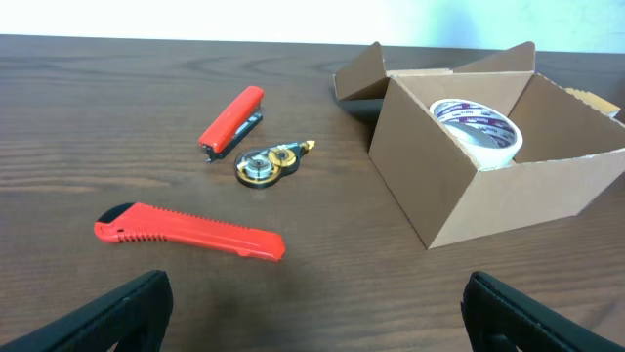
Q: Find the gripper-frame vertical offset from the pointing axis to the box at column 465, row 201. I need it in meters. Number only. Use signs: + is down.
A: +0.051
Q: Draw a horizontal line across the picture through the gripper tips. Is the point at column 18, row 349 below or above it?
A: below
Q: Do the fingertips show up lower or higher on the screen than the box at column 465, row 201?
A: lower
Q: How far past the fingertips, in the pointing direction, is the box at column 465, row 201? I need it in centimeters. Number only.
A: 13.7
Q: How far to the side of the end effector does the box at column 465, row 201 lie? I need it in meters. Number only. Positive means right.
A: +0.115
